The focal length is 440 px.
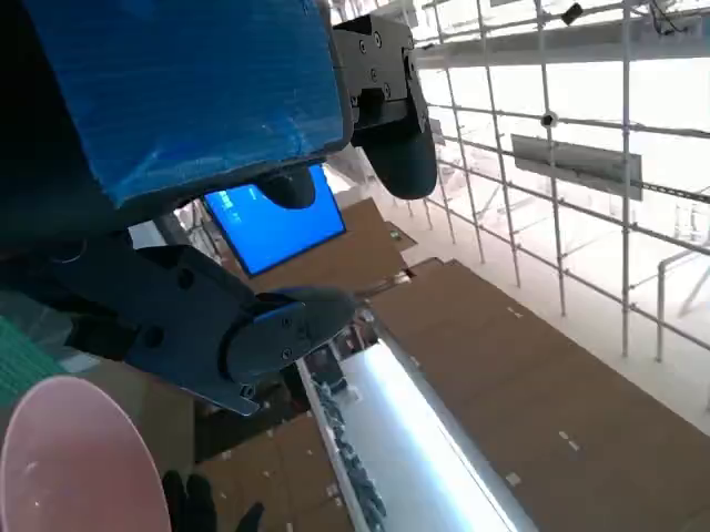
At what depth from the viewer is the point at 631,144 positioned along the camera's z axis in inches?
109.62

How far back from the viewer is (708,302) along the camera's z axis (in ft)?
8.913

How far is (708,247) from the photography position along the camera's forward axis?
8.535 feet
